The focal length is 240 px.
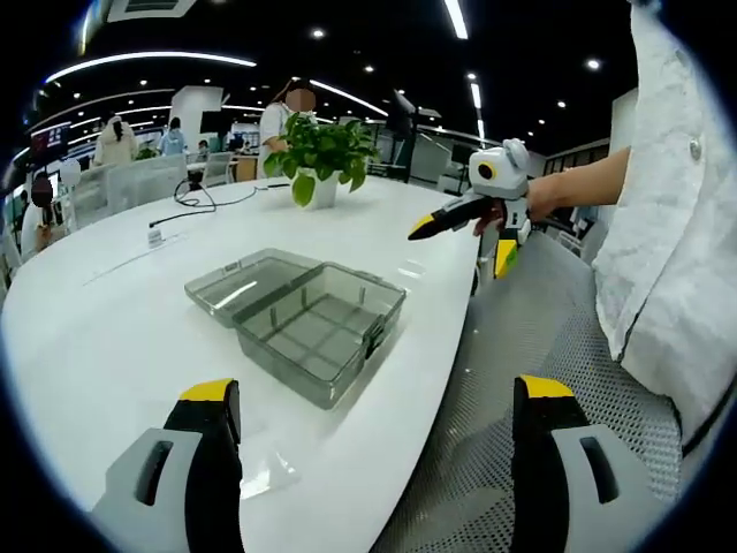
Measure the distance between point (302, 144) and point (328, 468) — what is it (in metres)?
0.756

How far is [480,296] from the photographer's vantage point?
369 mm

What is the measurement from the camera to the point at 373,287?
30.1cm

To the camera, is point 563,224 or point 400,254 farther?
point 563,224

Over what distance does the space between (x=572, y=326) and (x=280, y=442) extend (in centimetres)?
25.6

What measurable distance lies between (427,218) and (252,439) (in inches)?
13.61

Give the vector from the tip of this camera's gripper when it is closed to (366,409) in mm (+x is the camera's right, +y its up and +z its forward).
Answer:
(-10, -59, 74)

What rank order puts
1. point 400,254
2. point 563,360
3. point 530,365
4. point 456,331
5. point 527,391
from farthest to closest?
point 400,254 > point 456,331 > point 530,365 > point 563,360 > point 527,391

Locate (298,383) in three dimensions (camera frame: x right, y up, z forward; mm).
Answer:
(-60, -87, 176)

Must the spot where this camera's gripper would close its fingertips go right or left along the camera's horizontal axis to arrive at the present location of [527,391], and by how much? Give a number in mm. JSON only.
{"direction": "right", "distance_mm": 63}

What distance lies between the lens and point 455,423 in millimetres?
185

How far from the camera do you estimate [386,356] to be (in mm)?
252

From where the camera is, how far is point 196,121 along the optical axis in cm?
313.7

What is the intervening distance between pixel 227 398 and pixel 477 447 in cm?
17.7

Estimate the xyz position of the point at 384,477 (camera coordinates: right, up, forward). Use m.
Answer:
(0.008, -0.150, 0.134)

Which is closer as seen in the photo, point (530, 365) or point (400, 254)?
point (530, 365)

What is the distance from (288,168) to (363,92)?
5.280 meters

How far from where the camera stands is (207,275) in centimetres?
27.0

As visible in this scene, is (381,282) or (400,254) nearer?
(381,282)

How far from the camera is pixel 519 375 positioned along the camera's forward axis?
171 mm

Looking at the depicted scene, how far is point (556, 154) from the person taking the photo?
4.230m

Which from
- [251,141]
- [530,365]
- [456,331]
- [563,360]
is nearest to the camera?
[563,360]

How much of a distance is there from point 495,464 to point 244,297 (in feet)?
0.964

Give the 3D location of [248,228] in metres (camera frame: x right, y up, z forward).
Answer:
(-0.299, 0.112, 0.516)

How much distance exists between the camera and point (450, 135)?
5121mm

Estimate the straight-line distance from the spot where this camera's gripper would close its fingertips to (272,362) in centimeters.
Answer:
11.0

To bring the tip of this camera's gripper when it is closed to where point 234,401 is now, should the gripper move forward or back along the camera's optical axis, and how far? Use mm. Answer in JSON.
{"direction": "back", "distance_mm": 32}
